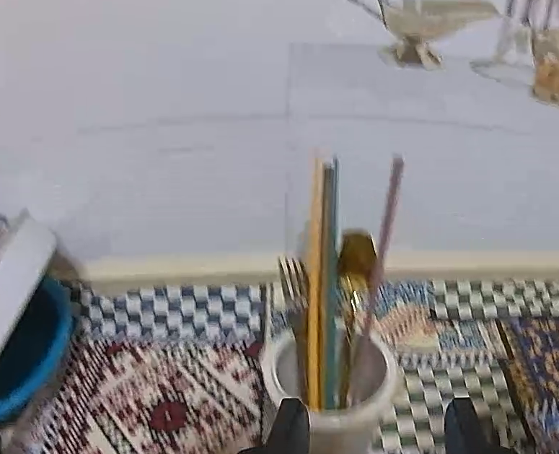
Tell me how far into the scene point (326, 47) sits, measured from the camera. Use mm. 334
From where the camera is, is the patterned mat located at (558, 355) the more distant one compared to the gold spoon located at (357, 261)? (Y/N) Y
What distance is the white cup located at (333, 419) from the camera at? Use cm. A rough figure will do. 25
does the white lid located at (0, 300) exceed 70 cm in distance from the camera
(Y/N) N
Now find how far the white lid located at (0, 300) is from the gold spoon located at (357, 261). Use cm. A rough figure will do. 26
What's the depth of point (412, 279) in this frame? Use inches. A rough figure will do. 18
